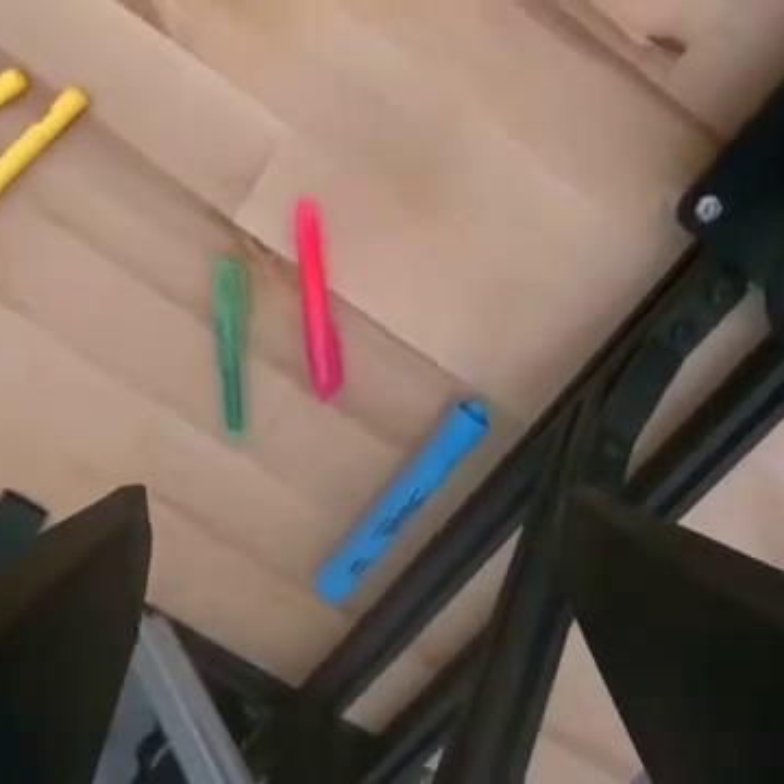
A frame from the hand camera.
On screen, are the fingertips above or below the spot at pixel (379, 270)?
below
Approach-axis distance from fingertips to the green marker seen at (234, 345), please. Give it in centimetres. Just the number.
21.1
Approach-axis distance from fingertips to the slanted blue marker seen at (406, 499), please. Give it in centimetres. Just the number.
19.3
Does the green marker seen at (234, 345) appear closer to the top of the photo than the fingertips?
yes
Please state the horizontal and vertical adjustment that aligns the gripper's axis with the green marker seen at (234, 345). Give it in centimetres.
left: 3.7, then down: 3.4
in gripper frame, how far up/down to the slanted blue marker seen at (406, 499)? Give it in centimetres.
down: 10.2
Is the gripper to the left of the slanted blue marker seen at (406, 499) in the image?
yes
